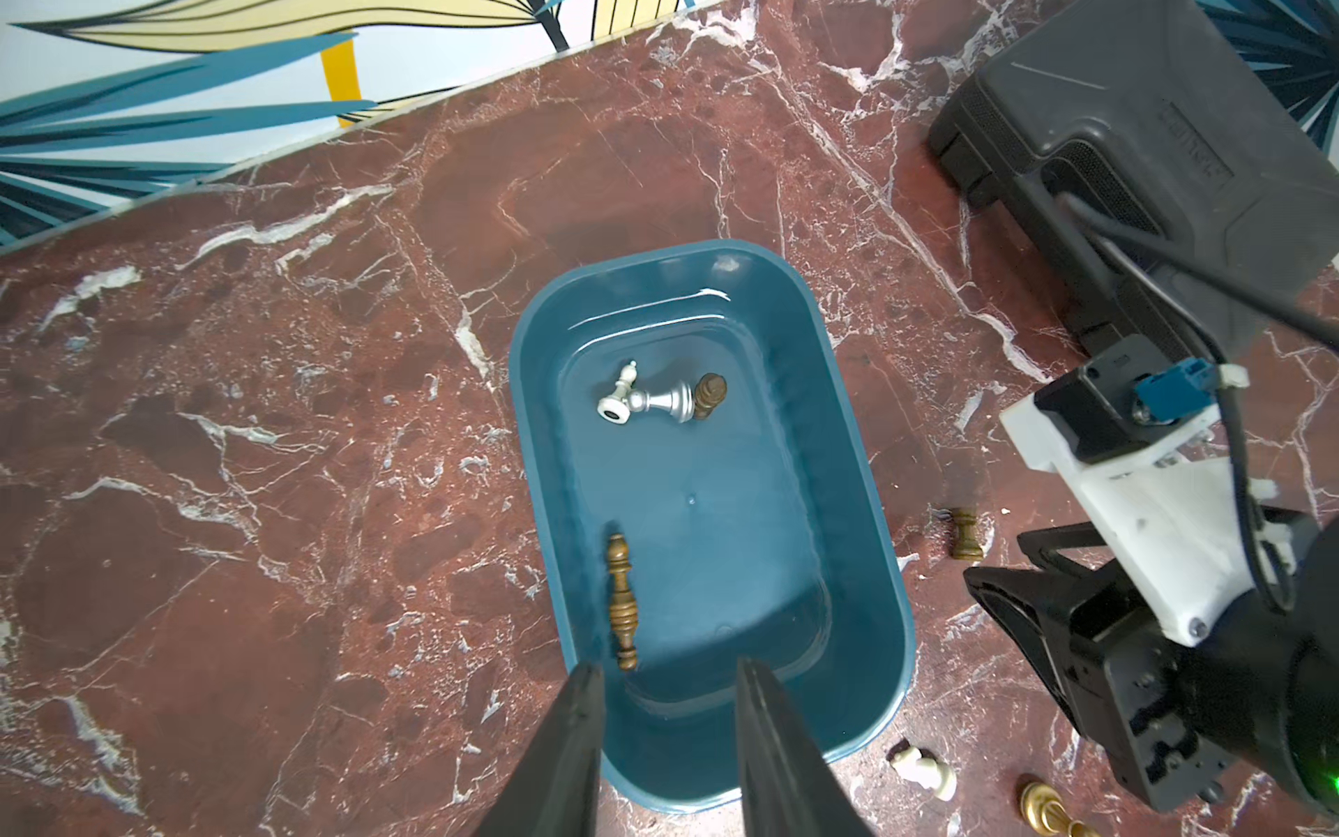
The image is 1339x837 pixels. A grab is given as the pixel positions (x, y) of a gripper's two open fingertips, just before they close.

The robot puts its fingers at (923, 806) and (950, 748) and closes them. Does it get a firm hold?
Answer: Yes

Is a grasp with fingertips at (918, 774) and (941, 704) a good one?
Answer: No

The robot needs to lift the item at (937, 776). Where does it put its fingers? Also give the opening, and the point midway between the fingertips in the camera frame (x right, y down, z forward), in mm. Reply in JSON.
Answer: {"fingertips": [[919, 806], [935, 736]], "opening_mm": 37, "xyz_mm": [154, 198, 279]}

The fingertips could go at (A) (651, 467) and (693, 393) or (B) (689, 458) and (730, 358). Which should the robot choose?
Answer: B

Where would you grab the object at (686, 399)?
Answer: [[656, 412], [732, 390]]

